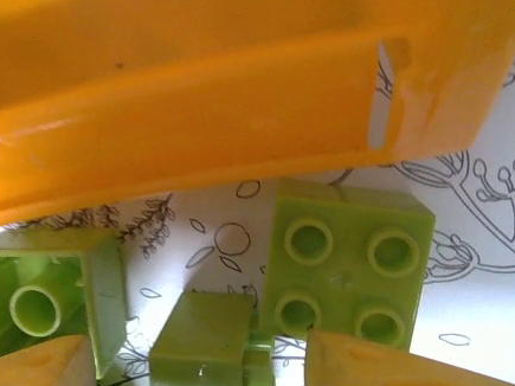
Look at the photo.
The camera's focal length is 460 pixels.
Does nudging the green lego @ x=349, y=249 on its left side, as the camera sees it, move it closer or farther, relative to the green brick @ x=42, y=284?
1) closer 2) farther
2

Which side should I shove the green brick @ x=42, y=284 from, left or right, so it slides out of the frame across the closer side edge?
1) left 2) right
2

